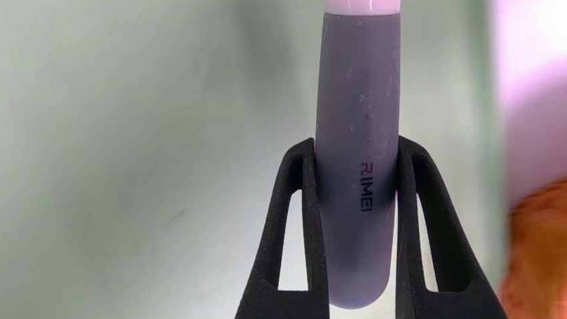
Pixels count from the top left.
the surface at <75, 87> z distance from camera (m): 0.166
the surface at <364, 89> z-depth (m): 0.102
lens-to-surface at <326, 129> distance (m): 0.109
estimated depth of the surface at <356, 83> (m): 0.101
the surface at <135, 270> depth from viewpoint (m): 0.192
the surface at <481, 280> z distance from camera (m): 0.076
